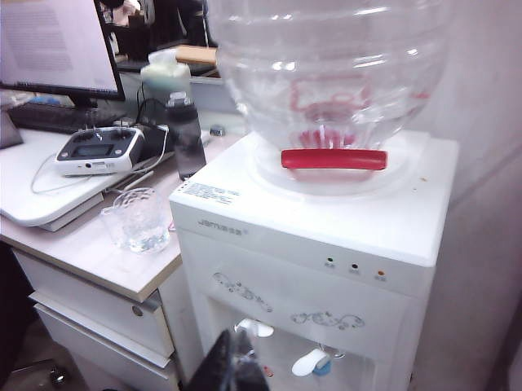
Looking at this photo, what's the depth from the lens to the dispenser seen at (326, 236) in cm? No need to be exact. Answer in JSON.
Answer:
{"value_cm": 36}
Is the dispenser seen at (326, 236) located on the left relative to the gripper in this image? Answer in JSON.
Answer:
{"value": false}
